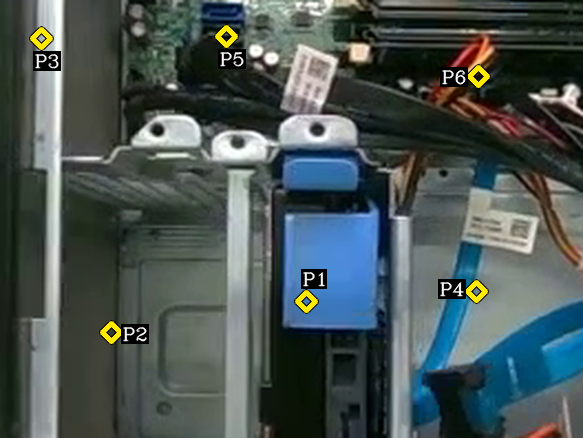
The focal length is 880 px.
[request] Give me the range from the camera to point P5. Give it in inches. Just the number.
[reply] 13.4
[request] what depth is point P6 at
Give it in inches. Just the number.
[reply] 10.9
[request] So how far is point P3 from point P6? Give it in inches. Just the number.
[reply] 5.5
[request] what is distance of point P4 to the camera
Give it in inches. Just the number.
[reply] 13.8
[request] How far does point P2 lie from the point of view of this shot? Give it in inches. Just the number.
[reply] 13.3
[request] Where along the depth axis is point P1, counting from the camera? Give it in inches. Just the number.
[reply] 7.8
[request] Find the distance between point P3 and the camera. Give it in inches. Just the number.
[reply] 7.6
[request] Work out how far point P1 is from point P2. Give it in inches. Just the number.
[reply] 6.2
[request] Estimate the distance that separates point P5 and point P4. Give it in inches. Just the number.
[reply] 5.5
